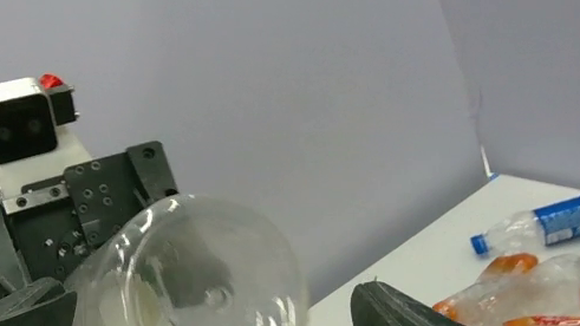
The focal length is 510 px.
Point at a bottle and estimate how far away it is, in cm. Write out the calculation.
Pixel: (573, 217)
Edges: (555, 203), (565, 239)
Size in the image = sqrt((565 - 555)^2 + (239 - 203)^2) = 37 px
True size ≈ 5.5 cm
Depth = focal length * true size / size in the image = 510 * 5.5 / 37 = 75.8 cm
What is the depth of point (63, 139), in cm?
32.0
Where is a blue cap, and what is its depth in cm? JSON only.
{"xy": [480, 245], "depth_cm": 79.7}
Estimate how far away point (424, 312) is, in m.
0.113
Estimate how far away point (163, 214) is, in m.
0.174
